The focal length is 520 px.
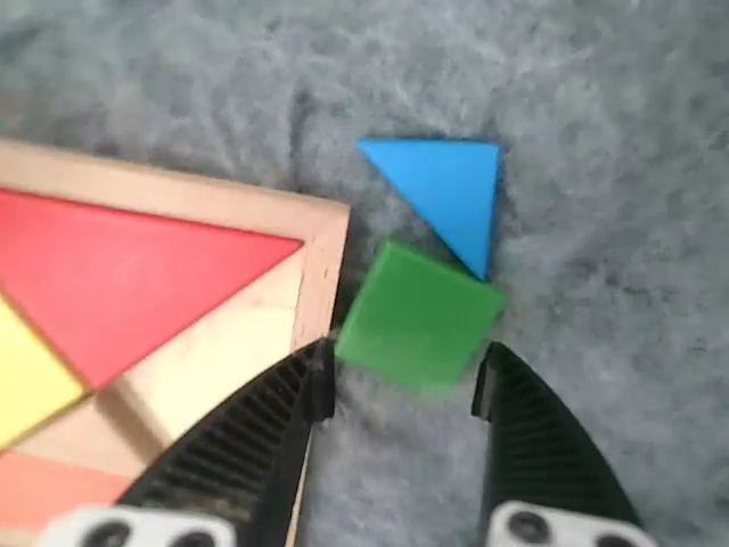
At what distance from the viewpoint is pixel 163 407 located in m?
0.154

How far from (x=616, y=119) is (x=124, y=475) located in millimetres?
172

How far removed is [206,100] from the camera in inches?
5.12

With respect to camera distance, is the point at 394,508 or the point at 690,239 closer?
the point at 690,239

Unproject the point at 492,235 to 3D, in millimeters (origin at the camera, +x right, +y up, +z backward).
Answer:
(36, 9, -139)

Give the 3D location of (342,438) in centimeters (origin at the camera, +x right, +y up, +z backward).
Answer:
(-0.5, -5.3, -16.0)

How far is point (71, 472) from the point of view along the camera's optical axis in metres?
0.158

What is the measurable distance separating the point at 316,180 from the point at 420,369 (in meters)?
0.058

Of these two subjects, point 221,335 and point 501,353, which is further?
point 221,335

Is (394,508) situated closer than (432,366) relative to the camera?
No

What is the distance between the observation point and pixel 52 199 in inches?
4.99

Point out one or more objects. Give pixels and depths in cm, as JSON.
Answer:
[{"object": "green square", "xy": [419, 317], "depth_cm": 13.6}, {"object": "blue triangle", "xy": [443, 201], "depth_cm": 12.7}]

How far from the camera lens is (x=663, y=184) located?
0.134 metres

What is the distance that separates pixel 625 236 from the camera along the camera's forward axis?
13.9 centimetres

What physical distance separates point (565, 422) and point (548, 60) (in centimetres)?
8.4

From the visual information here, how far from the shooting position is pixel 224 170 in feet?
0.443

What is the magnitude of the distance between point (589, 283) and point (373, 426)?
0.248ft

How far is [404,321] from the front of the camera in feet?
0.446
